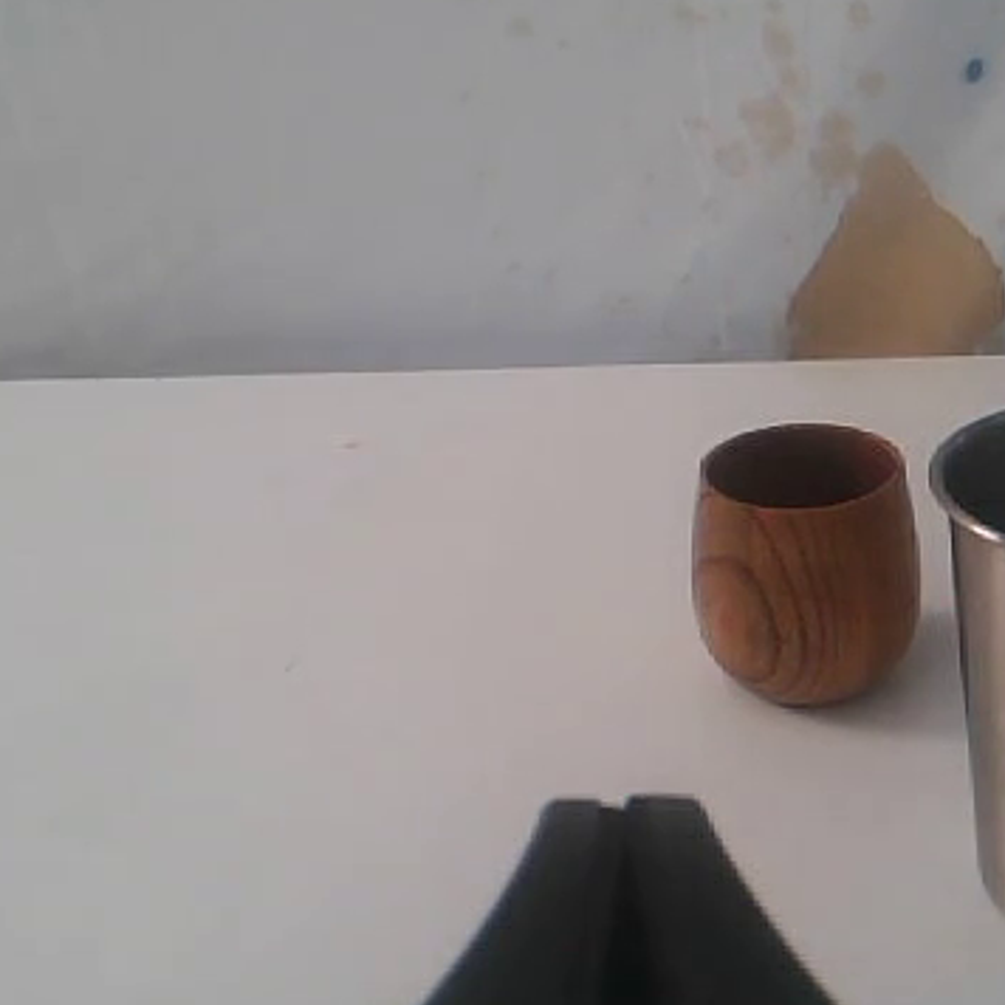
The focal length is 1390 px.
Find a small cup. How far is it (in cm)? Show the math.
Position in the image: (805, 568)
Opposite edges: (805, 424), (805, 704)
Span in pixels = 704 − 424 = 280 px
True span ≈ 8.7 cm
Depth = focal length × true span / span in pixels = 1390 × 8.7 / 280 = 43.2 cm
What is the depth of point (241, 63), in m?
0.713
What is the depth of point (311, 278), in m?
0.769
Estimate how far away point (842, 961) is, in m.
0.350
